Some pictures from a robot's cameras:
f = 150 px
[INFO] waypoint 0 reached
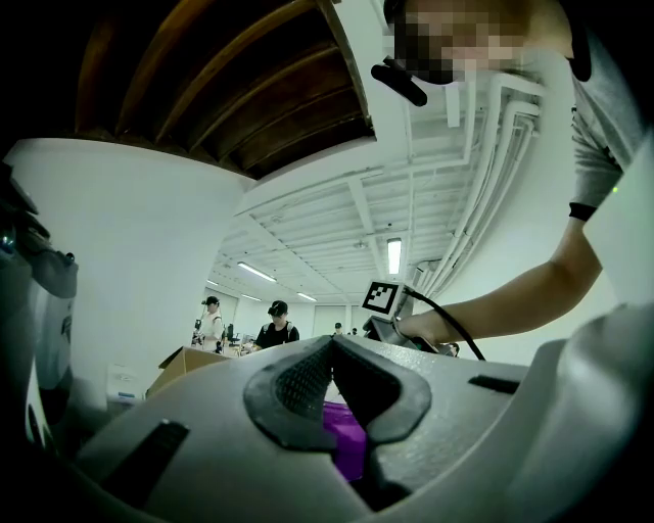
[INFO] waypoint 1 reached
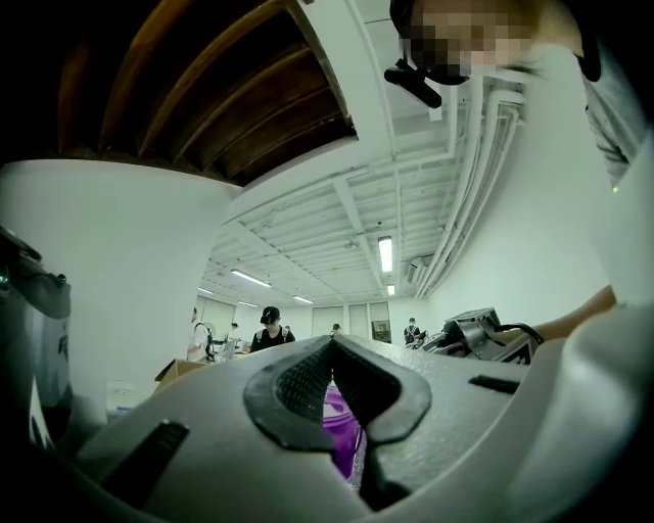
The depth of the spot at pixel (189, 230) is 104 cm.
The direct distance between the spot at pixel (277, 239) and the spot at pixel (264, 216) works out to 63 cm.
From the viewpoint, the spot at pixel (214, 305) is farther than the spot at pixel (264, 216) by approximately 252 cm.
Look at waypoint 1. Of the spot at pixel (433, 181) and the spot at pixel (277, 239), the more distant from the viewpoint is the spot at pixel (277, 239).
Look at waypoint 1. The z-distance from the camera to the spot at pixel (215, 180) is 120 cm.
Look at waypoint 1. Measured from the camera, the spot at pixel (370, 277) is 422 cm away.
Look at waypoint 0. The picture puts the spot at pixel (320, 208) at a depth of 207 cm.
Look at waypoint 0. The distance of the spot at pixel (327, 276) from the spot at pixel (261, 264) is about 182 cm.
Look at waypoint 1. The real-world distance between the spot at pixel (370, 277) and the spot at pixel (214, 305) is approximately 536 cm.
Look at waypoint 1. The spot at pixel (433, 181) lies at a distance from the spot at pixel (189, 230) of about 255 cm.
